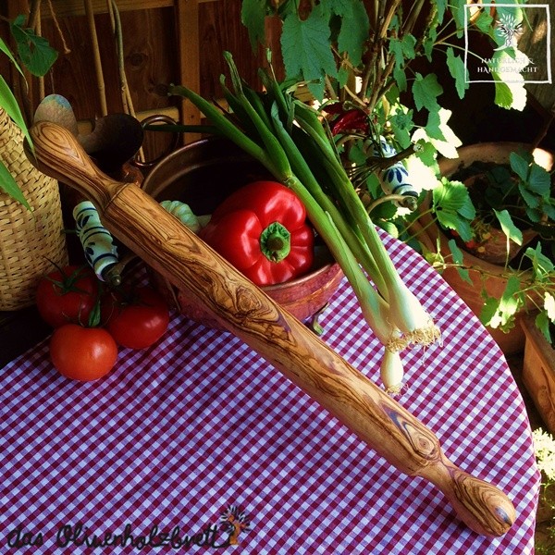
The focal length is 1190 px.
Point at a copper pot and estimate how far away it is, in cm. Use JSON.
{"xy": [203, 194], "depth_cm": 98.6}
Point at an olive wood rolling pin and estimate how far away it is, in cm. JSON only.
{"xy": [273, 333], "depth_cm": 86.1}
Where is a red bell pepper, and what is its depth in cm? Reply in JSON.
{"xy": [263, 233], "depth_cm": 89.8}
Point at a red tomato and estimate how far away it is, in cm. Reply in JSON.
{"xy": [82, 351], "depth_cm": 91.7}
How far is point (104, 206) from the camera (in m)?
0.872
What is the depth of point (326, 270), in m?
0.904
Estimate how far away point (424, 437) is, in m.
0.870
